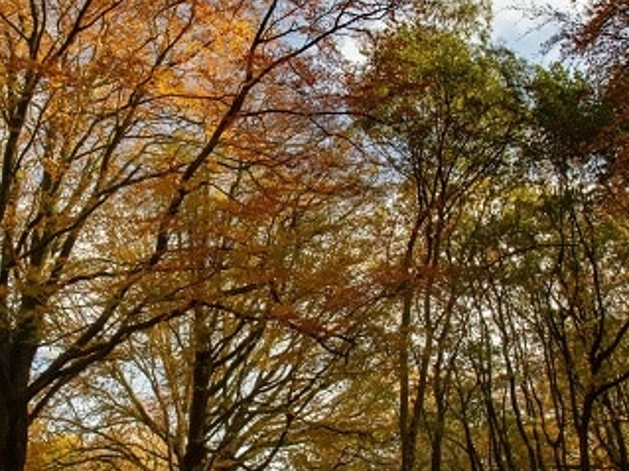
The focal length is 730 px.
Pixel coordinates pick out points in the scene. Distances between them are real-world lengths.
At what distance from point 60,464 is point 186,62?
11.2 metres

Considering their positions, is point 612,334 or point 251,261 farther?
point 612,334

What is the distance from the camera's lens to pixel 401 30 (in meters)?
15.3

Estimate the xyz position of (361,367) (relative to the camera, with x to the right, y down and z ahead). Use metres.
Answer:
(0.99, 2.97, 16.41)

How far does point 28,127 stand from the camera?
11.2m

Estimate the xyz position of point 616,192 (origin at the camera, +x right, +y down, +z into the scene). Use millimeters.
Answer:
(5715, -819, 14648)

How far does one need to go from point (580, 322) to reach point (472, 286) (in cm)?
302

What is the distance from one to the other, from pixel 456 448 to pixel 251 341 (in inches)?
461

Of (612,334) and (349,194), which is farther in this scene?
(612,334)

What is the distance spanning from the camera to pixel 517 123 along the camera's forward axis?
17.8 metres

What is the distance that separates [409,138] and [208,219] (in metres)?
6.97

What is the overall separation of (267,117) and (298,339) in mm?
5718

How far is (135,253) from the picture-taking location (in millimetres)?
13684

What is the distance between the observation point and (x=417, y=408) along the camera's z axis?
15261mm

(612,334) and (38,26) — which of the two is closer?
(38,26)

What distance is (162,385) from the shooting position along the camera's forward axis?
61.5 ft

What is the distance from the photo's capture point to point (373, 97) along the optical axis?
419 inches

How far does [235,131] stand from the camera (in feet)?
34.4

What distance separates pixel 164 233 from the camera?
35.8ft

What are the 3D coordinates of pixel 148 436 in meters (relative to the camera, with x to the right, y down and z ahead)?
(-4.60, 5.53, 19.49)

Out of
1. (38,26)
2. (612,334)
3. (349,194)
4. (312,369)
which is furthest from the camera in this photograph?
(612,334)

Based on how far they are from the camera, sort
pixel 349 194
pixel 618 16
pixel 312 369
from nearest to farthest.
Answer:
pixel 618 16, pixel 349 194, pixel 312 369

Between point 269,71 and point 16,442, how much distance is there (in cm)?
678
